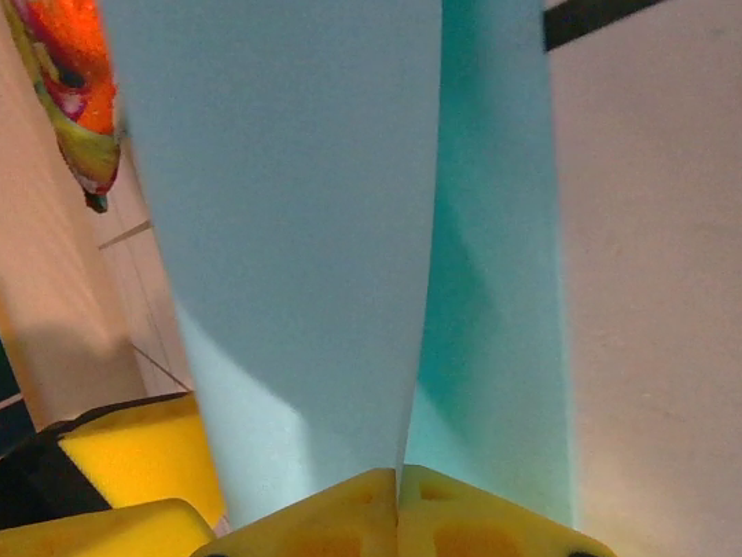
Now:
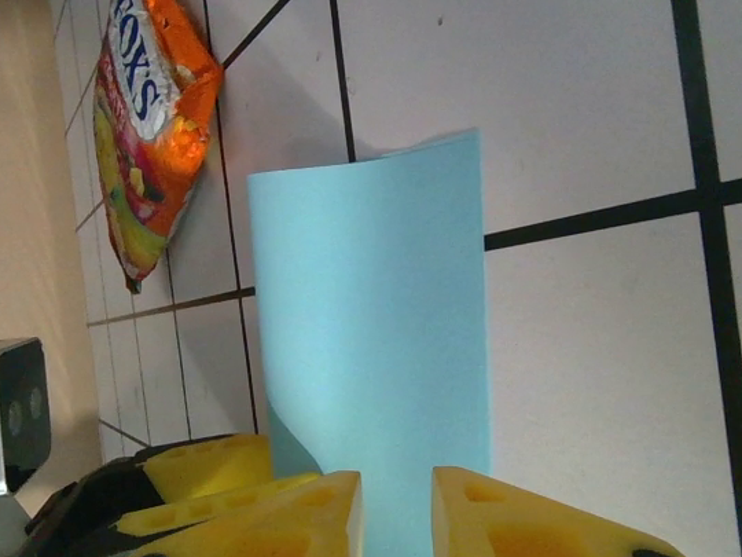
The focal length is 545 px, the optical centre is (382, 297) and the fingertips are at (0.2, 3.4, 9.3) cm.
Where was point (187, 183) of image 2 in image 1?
[103, 54]
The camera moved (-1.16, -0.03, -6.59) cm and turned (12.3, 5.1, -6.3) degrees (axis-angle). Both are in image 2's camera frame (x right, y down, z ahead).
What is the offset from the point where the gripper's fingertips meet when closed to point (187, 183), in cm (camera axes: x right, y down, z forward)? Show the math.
Match in image 1: (103, 54)
Lens distortion: small
With the camera's turn undone = (103, 54) rotated by (-12.3, -5.1, 6.3) degrees = (85, 146)
Shift in x = 85 - 187 = -102 px
Pixels from centre = 85 - 382 = -297 px
Depth = (focal length * move right - pixels from centre * move ahead) / shift = (545 * (-1.16) - (-297) * (-6.59)) / (-102) = (-632.2 - 1957.23) / (-102) = -2589.43 / (-102) = 25.4 cm
Right of the camera = (x - centre x) * depth / focal length = (187 - 382) * 25.4 / 545 = -9.1 cm
Down from the camera = (y - centre y) * depth / focal length = (183 - 297) * 25.4 / 545 = -5.3 cm
Offset = (right, down, depth) - fingertips = (-9.1, -5.3, 25.4) - (0.2, 3.4, 9.3) = (-9.3, -8.7, 16.1) cm
Between the fingers? no
